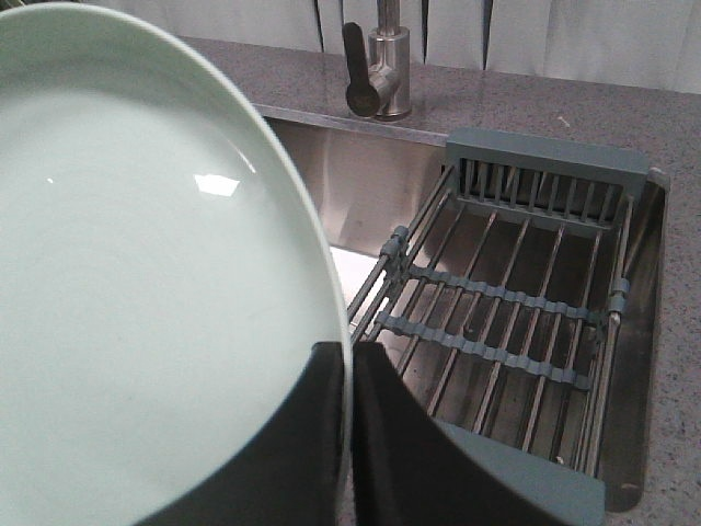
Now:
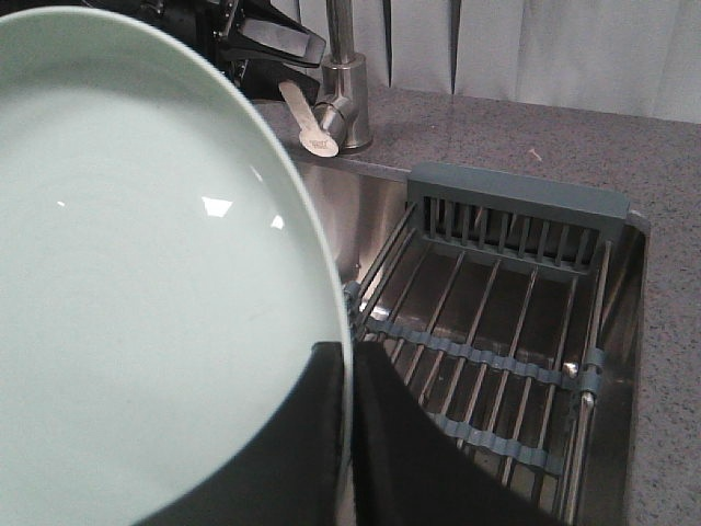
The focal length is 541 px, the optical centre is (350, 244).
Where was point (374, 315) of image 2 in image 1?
[416, 262]
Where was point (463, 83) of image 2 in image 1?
[494, 61]
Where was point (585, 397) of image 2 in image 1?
[613, 316]
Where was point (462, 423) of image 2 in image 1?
[500, 349]
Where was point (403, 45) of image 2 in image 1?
[439, 25]
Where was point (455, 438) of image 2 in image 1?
[493, 359]
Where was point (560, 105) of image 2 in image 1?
[585, 80]
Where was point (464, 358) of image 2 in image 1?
[500, 298]
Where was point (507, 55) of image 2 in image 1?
[537, 33]
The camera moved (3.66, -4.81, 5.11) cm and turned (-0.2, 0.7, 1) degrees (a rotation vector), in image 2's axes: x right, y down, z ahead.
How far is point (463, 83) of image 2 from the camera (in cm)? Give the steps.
Same point in image 1: (494, 61)
Lens distortion: small
Without the rotation = (494, 61) rotated by (0.2, -0.7, -1) degrees = (484, 57)
Shift in y = 57 − 83 = -26 px
Pixels from centre = 57 − 244 = -187 px
Depth = (focal length × move down − pixels from centre × move ahead) ÷ shift = (541 × (-4.81) − (-187) × 5.11) ÷ (-26) = (-2602.21 − (-955.57)) ÷ (-26) = -1646.64 ÷ (-26) = 63.3 cm
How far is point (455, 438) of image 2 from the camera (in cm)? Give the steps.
Same point in image 1: (493, 359)
Lens distortion: small
Without the rotation = (493, 359) rotated by (0.2, -0.7, -1) degrees = (488, 354)
Shift in y = 354 − 438 = -84 px
Pixels from centre = 354 − 244 = 110 px
Depth = (focal length × move down − pixels from centre × move ahead) ÷ shift = (541 × (-4.81) − 110 × 5.11) ÷ (-84) = (-2602.21 − 562.1) ÷ (-84) = -3164.31 ÷ (-84) = 37.7 cm
